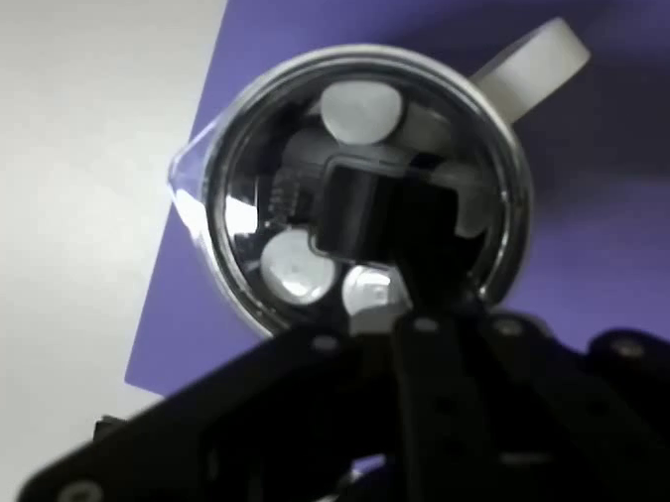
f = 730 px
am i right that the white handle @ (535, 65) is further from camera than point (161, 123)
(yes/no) no
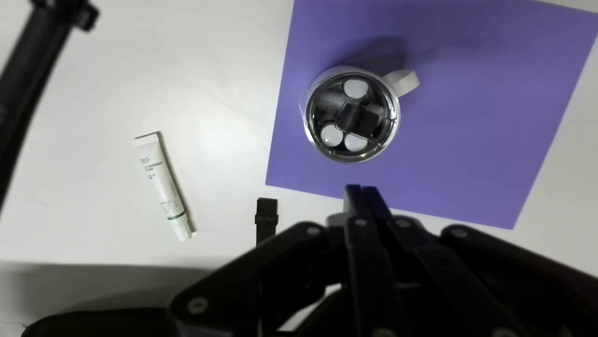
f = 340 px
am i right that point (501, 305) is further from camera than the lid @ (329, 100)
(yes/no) no
